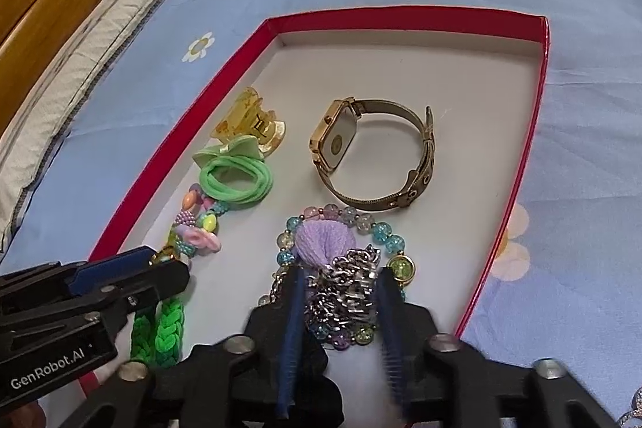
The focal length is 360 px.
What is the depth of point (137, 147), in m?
0.294
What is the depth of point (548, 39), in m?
0.139
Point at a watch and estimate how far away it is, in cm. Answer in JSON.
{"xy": [335, 131], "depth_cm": 17.6}
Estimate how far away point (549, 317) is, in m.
0.106
